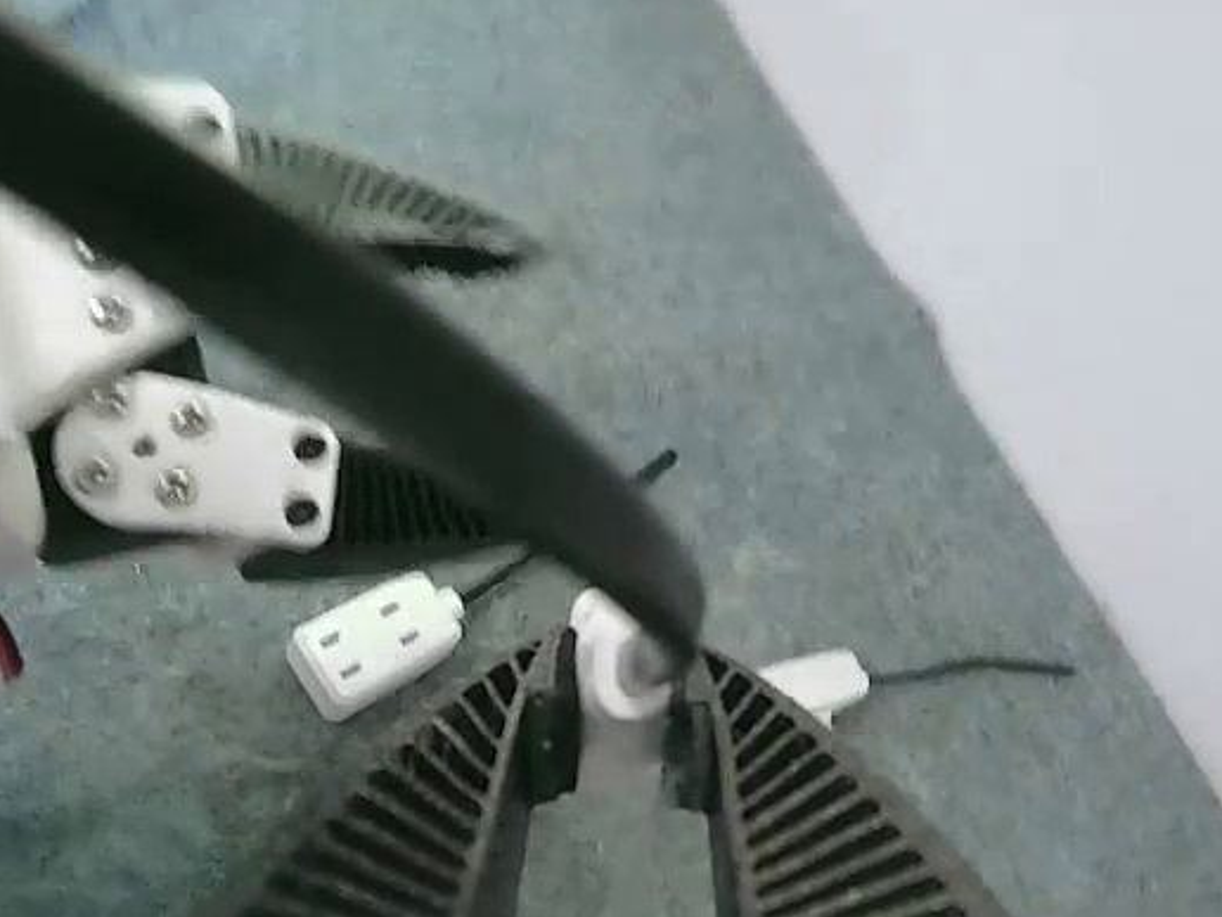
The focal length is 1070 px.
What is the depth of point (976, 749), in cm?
45.3
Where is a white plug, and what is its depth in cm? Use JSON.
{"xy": [391, 633], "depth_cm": 34.7}
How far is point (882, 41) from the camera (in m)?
0.57
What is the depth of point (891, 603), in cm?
47.3
